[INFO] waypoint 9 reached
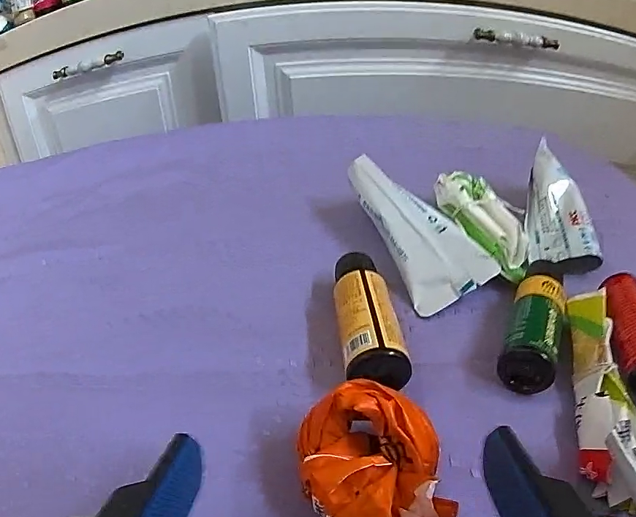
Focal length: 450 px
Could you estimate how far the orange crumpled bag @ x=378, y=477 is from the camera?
10.4cm
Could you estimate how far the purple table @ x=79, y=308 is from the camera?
21.3cm
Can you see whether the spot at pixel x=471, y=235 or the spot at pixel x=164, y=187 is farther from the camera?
The spot at pixel x=164, y=187
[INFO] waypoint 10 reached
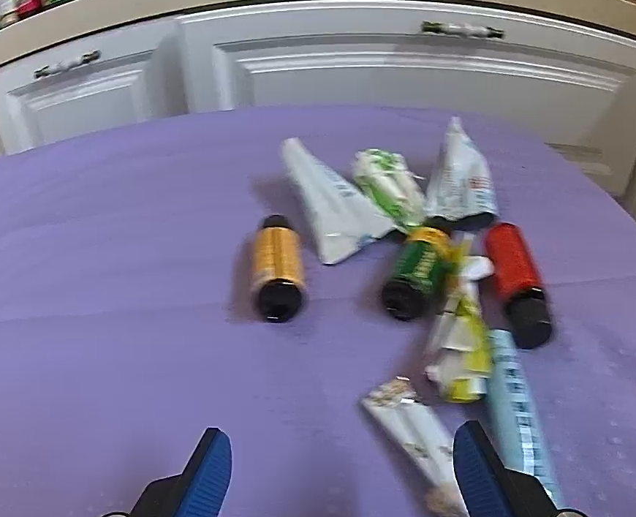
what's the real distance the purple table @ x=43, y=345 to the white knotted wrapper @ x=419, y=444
19.4cm
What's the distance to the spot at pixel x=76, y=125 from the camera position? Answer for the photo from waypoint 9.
62.2cm
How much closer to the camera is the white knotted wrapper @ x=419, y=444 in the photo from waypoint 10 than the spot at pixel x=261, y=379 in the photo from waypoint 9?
2.4cm
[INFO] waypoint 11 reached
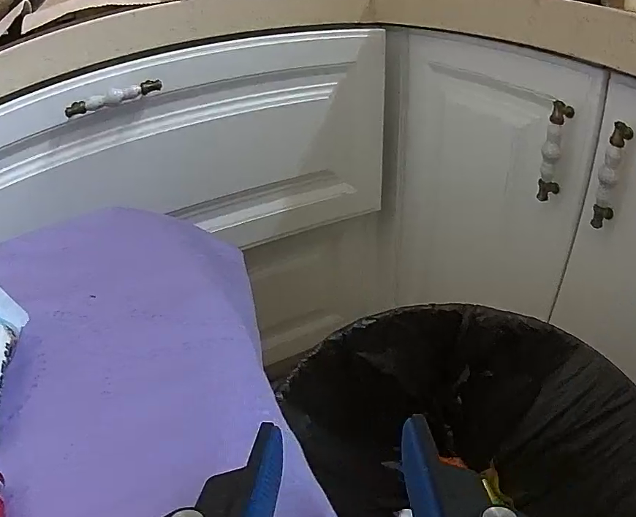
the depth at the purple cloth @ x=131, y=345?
20.8cm
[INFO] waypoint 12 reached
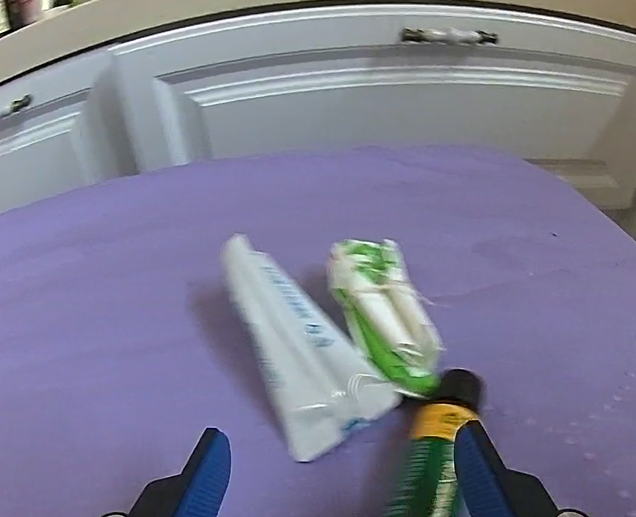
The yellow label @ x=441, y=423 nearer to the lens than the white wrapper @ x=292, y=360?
Yes
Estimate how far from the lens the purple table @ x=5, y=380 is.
19.3cm
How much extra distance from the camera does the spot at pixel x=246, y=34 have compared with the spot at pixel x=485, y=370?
28.7cm
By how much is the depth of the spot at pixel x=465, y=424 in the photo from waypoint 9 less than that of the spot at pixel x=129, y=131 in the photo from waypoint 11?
37.2cm
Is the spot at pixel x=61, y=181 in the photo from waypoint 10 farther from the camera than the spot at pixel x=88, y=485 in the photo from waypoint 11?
Yes
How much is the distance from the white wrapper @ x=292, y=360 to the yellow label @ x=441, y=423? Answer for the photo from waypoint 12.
6.0cm
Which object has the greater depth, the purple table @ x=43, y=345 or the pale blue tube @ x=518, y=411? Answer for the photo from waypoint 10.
The purple table
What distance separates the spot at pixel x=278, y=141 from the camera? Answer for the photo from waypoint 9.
36.4cm
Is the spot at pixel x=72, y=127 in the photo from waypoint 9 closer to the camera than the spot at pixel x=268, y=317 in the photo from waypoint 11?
Yes
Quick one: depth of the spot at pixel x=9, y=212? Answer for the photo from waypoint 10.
33.4cm
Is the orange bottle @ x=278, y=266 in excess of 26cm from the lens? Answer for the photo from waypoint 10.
No
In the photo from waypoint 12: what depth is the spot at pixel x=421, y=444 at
13.3cm
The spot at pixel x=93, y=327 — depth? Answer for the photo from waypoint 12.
22.0cm
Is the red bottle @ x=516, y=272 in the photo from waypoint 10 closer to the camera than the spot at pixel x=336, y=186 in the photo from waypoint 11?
Yes
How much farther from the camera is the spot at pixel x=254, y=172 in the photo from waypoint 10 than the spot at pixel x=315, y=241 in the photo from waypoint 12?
7.8cm
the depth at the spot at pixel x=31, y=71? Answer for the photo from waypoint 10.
58.6cm
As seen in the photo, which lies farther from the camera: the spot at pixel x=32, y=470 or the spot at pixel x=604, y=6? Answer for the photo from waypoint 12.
The spot at pixel x=604, y=6
